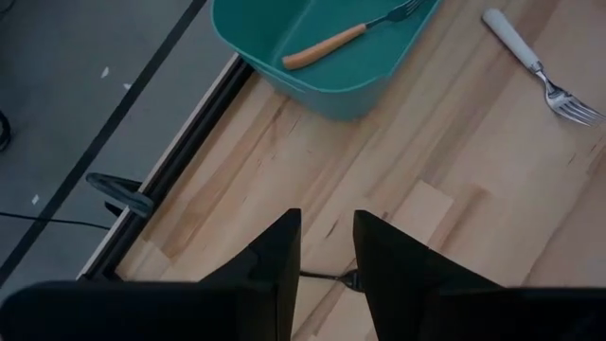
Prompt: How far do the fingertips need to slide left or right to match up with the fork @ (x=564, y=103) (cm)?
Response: right 26.5cm

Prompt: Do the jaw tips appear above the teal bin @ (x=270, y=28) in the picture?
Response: no

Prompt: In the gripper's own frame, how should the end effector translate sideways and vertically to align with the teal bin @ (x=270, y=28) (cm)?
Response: left 5.4cm; up 9.5cm

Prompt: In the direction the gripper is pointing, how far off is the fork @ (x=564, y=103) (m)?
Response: 0.232m

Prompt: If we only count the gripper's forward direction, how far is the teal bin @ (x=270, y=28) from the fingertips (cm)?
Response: 31.7cm

